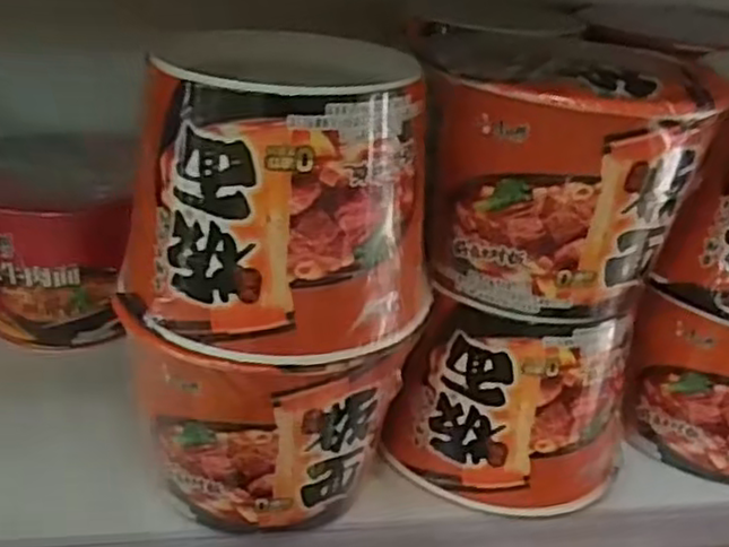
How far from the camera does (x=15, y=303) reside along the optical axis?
47.3 centimetres

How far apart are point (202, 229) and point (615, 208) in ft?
0.58

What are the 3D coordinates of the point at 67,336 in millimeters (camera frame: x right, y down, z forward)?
(-190, 40, 492)

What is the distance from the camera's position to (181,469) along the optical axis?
1.196 feet

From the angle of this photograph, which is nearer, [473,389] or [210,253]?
[210,253]

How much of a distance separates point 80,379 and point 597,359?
314mm

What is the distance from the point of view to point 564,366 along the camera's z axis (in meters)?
0.39

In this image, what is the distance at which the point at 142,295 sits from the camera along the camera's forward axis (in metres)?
0.33

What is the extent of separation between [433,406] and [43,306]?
0.25 metres

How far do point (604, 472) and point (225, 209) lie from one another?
0.26 meters

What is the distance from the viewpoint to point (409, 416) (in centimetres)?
42.5

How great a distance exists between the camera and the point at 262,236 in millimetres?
298

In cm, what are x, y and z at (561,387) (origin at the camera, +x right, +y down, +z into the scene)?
(9.6, 5.6, 39.1)

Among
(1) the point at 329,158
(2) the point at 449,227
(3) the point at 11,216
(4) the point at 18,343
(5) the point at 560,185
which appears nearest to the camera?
(1) the point at 329,158

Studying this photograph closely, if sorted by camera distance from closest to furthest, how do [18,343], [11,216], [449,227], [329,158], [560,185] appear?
[329,158] < [560,185] < [449,227] < [11,216] < [18,343]

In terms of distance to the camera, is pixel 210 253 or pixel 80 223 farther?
pixel 80 223

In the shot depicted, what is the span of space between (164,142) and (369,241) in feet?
0.29

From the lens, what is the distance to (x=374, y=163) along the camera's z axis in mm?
304

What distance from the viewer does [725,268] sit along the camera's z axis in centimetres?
40.0

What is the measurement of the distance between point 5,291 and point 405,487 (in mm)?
268

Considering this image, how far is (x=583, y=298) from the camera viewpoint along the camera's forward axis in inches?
14.56

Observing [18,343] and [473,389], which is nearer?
[473,389]

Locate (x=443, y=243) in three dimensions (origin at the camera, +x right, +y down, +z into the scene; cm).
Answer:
(3.8, -1.5, 38.6)
